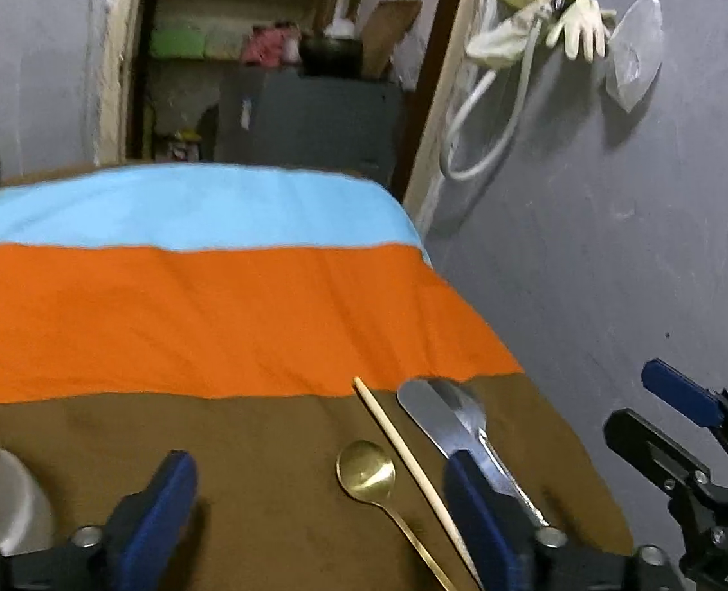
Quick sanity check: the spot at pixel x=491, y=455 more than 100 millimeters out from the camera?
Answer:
Yes
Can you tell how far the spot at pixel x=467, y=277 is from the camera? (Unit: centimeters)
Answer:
It's roughly 100.6 centimeters from the lens.
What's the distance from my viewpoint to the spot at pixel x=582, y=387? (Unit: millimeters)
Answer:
Roughly 694 millimeters.
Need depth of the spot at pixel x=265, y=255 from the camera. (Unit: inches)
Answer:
I'd estimate 11.7 inches.
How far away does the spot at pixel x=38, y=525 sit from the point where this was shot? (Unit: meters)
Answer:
Close to 0.086 meters.
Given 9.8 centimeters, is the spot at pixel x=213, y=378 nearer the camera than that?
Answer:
No
